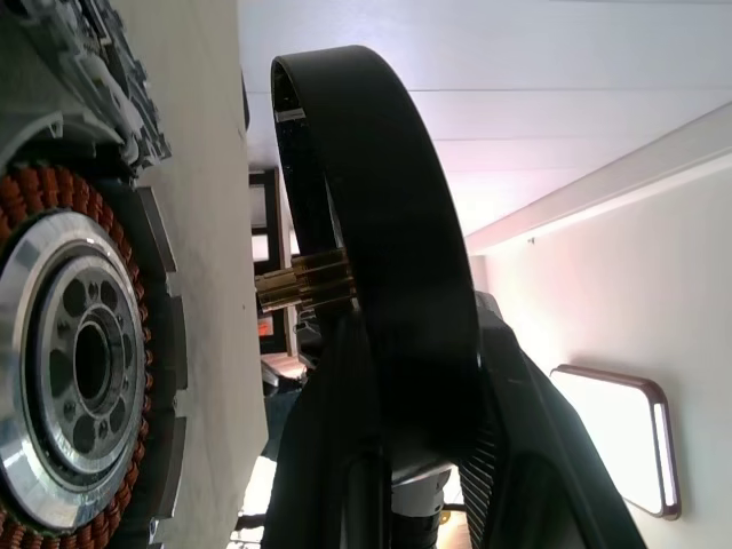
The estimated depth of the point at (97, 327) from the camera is 11.0 centimeters.
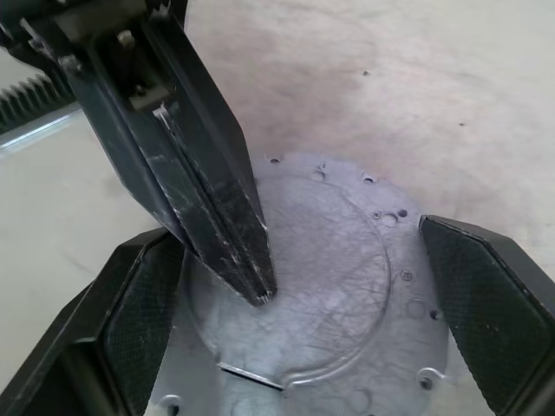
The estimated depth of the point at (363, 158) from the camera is 14.3 centimeters.
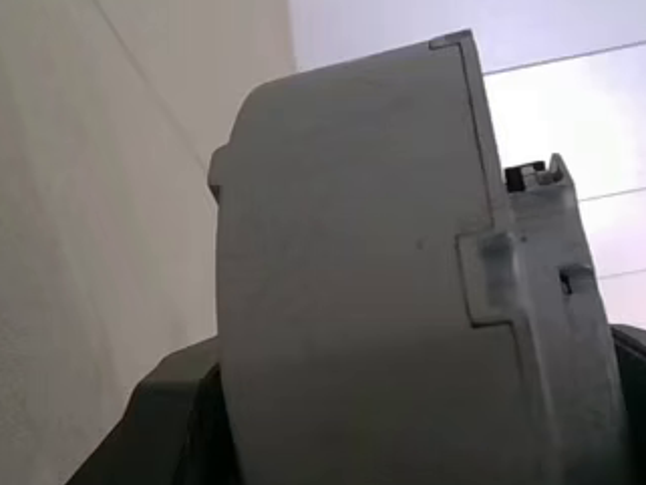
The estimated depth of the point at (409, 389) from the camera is 7.0 centimeters.
